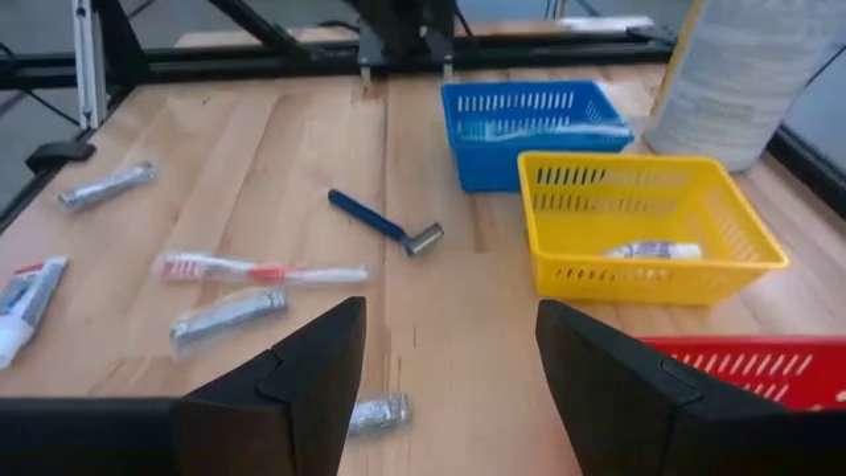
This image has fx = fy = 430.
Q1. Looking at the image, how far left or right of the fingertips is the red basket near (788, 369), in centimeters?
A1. 18.8 centimeters to the right

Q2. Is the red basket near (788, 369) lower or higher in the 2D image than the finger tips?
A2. lower

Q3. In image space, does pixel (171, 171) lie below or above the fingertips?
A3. above

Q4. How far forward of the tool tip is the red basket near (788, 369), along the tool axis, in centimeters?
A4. 9.4 centimeters

